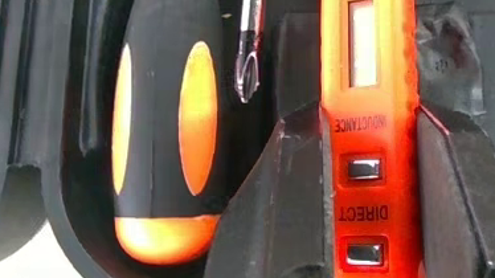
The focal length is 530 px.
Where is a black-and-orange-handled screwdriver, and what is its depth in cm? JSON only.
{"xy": [167, 117], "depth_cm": 10.2}
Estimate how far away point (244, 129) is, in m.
0.116
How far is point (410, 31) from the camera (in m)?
0.098
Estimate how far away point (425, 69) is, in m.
0.111
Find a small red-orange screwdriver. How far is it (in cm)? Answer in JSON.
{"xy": [367, 57], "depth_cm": 9.4}
